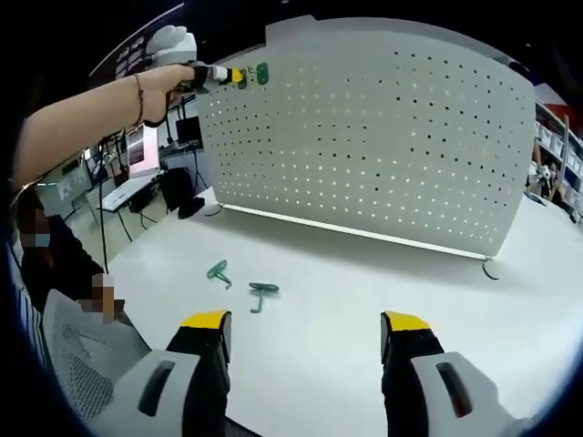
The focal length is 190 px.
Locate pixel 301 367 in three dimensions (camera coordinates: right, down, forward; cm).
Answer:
(-0.2, 16.3, 17.4)

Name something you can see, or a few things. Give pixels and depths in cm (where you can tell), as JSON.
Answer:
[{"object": "white perforated mounting plate", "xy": [383, 127], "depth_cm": 25.0}, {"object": "grey mesh chair", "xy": [82, 355]}, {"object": "white table", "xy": [319, 319], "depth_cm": 22.9}]

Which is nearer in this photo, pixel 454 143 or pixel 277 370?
pixel 277 370

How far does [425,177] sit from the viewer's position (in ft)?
0.845

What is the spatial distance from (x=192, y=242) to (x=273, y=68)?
396 millimetres

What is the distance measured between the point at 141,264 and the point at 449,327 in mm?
596

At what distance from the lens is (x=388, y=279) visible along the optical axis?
0.886ft

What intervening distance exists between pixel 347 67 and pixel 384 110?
0.089 meters

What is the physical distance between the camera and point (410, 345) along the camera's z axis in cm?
6.2

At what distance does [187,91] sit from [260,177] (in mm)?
243

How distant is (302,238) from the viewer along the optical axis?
0.377m

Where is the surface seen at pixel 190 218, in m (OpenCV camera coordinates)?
(-0.319, -0.016, 0.482)

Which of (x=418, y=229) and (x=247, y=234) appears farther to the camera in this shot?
(x=247, y=234)

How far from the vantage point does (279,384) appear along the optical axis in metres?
0.155

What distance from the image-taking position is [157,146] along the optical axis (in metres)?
0.518

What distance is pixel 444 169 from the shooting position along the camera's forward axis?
0.236 meters

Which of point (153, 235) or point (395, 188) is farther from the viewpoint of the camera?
point (153, 235)

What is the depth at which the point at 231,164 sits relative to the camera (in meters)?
0.421
